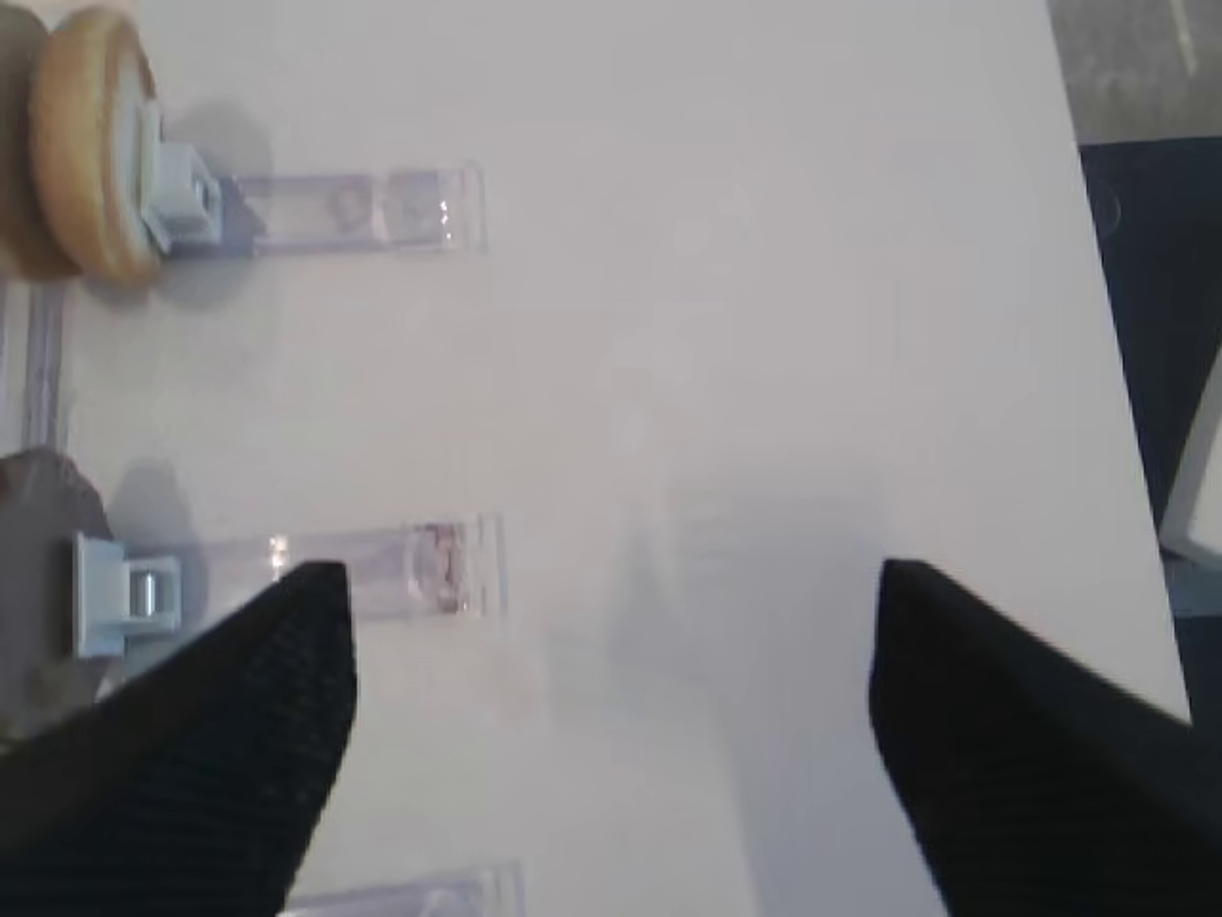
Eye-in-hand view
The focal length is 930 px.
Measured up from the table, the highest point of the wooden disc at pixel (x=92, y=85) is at 9 centimetres.
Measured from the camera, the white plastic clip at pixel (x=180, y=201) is 35 centimetres away.
